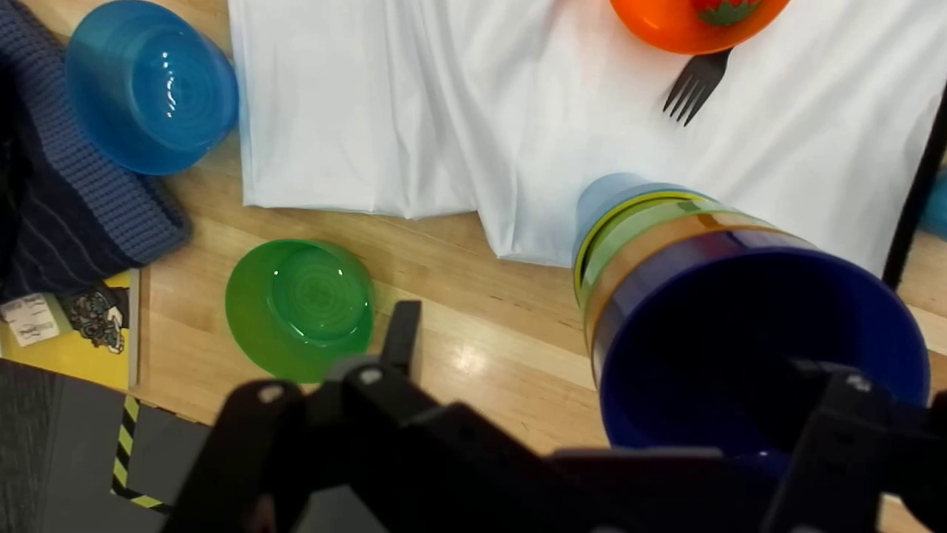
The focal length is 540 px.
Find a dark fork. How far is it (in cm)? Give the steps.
Pixel: (696, 84)
Edges: (682, 70), (713, 91)
Apparent size = sqrt((713 - 682)**2 + (91 - 70)**2) = 37 px
True size ~ 2.6 cm
Depth = focal length * true size / apparent size = 540 * 2.6 / 37 = 37.9 cm
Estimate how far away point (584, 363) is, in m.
0.454
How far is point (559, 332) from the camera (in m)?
0.448
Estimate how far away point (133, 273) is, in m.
0.470
